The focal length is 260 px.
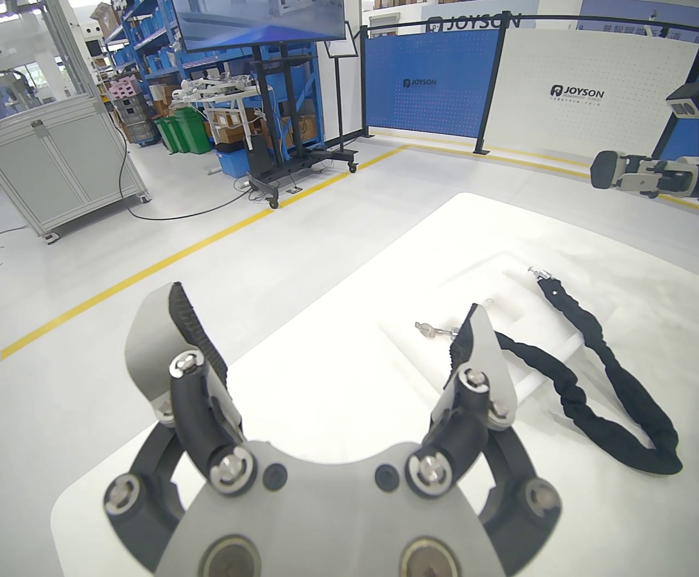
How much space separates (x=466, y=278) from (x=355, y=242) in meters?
1.283

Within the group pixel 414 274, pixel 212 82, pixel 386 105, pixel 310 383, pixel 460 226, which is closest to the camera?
pixel 310 383

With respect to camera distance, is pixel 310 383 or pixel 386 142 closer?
pixel 310 383

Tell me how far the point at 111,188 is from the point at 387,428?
112.64 inches

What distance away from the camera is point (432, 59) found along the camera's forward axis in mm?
2592

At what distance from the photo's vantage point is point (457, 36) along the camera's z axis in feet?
7.618

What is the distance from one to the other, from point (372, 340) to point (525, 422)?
20.5cm

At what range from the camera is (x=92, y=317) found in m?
1.286

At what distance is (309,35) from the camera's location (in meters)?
1.863

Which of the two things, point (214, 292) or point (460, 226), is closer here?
point (460, 226)

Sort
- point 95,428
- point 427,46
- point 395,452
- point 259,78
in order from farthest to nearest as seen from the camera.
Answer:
point 427,46 → point 259,78 → point 95,428 → point 395,452

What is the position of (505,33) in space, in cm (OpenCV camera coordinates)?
(151.3, -229.4, 207.9)

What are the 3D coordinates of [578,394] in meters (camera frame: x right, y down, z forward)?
(0.274, 0.113, 0.276)

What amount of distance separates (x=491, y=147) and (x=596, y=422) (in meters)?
3.301

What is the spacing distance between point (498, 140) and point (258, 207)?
2.556 meters

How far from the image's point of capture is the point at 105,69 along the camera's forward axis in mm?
3690

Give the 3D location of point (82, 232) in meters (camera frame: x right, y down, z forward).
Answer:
(-2.031, -0.494, 1.991)

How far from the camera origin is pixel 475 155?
8.946ft

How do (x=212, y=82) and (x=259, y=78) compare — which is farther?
(x=212, y=82)

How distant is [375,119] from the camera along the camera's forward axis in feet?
11.228

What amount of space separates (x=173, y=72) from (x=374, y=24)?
8.788 ft

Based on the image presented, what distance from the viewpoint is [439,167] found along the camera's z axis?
8.451ft

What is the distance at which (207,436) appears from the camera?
68 mm
